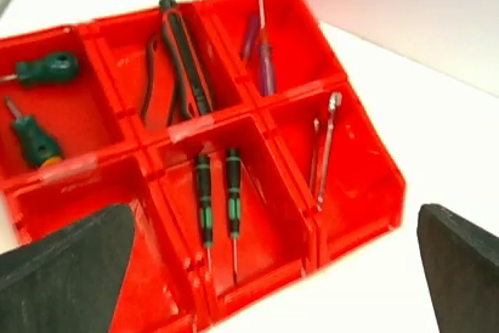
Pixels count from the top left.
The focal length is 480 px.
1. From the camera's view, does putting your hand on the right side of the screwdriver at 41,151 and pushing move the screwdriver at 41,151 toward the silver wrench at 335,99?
No
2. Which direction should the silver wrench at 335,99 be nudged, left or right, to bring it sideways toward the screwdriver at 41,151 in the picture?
Left
